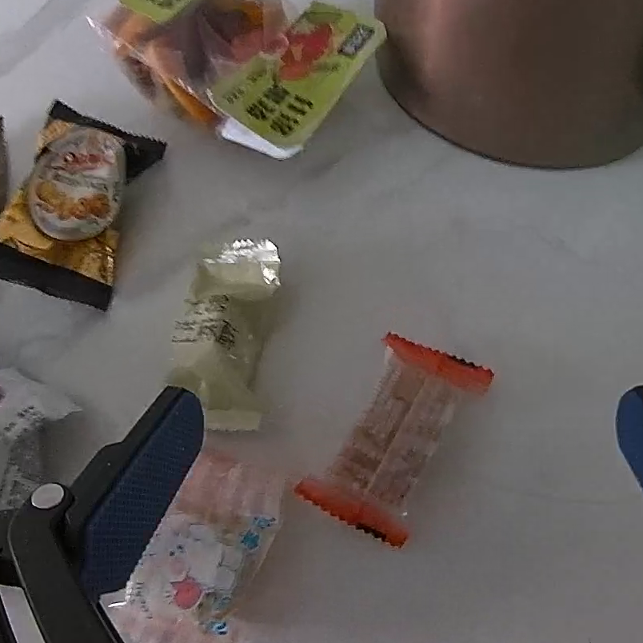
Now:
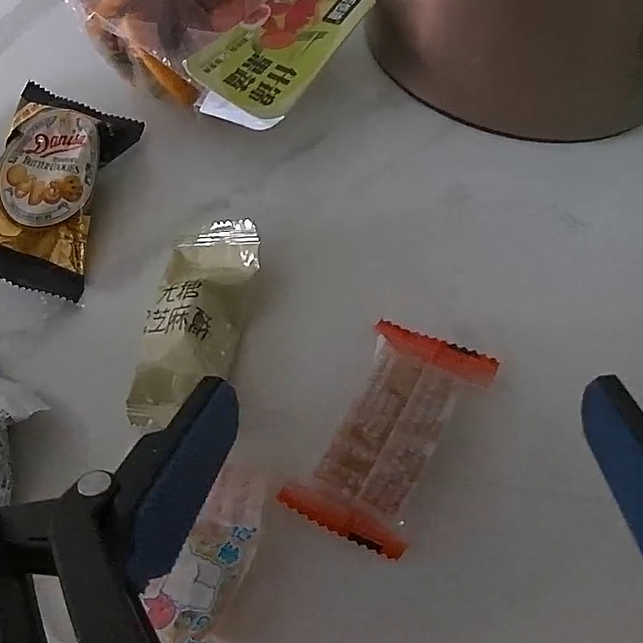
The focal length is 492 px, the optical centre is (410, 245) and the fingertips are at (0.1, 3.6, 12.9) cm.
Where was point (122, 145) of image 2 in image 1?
[146, 163]
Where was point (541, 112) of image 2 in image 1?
[540, 140]
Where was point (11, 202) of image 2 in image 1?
[42, 217]
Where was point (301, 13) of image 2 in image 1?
[317, 44]
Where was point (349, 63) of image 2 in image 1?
[361, 91]
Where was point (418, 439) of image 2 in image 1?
[420, 440]
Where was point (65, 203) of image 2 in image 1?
[95, 219]
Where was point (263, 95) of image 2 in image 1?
[283, 125]
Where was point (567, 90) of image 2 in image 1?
[563, 121]
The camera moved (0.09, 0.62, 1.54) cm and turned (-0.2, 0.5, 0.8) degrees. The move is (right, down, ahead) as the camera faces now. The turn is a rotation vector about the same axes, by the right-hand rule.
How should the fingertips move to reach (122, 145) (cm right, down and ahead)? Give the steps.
Match in image 1: (146, 163)
Lens distortion: too large to triangulate
Depth ≈ 16.9 cm
Right of the camera ≈ -11.5 cm
Down from the camera ≈ -4.0 cm
Offset = (right, down, depth) − fingertips = (-11.5, -4.0, 16.9) − (0.1, 3.6, 12.9) = (-11.6, -7.6, 4.0) cm
Between the fingers? no
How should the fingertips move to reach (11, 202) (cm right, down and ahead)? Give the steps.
Match in image 1: (42, 217)
Lens distortion: too large to triangulate
Depth ≈ 13.7 cm
Right of the camera ≈ -14.8 cm
Down from the camera ≈ -1.6 cm
Offset = (right, down, depth) − fingertips = (-14.8, -1.6, 13.7) − (0.1, 3.6, 12.9) = (-14.9, -5.2, 0.8) cm
Between the fingers? no
